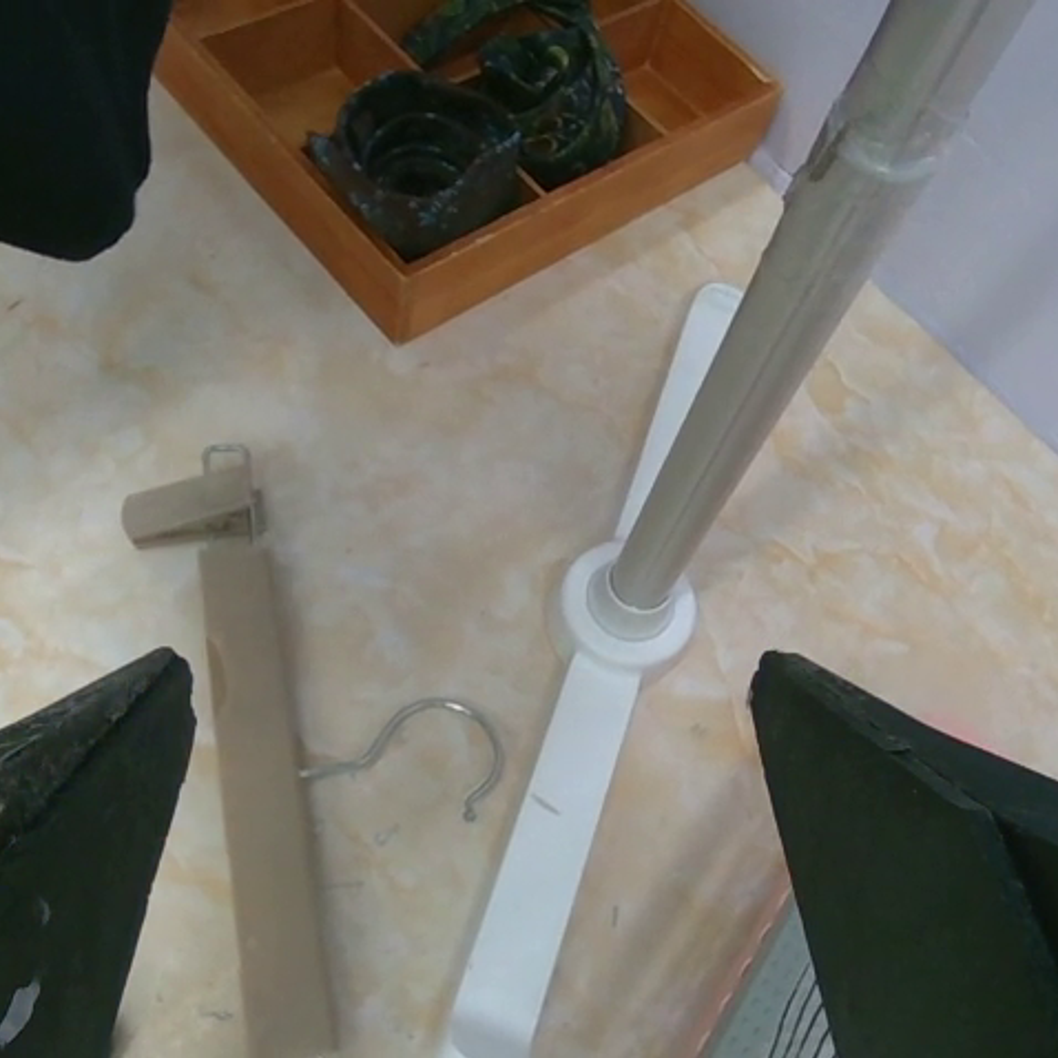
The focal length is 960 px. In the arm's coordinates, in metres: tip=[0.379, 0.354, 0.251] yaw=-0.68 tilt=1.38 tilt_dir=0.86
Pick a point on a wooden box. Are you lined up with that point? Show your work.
Wooden box: at (607, 187)
Going straight down, the gripper lands at: (373, 900)
Offset right in the image ≈ 0.089 m
Offset up in the image ≈ 0.328 m
Image right, in the arm's axes = (cos(yaw), sin(yaw)) = (cos(-0.68), sin(-0.68)) = (0.778, -0.629)
Image up, in the arm's axes = (-sin(yaw), cos(yaw)) = (0.629, 0.778)
Move = offset right × image right + offset up × image up = 0.089 × (0.778, -0.629) + 0.328 × (0.629, 0.778) = (0.276, 0.199) m
Target = tip + move = (0.379, 0.354) + (0.276, 0.199) = (0.655, 0.553) m
Distance to move = √(0.276² + 0.199²) = 0.340 m
Lined up (within 0.02 m)? 0.340 ≥ 0.02, so no
